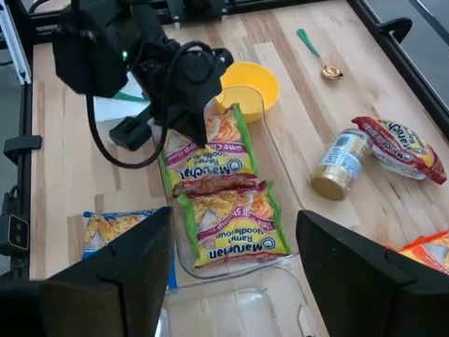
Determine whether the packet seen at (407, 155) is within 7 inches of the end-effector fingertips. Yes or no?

No

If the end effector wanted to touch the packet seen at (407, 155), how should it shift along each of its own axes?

11.0 inches to the right / 3.2 inches down / 12.8 inches forward

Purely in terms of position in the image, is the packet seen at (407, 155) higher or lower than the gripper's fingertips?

Higher

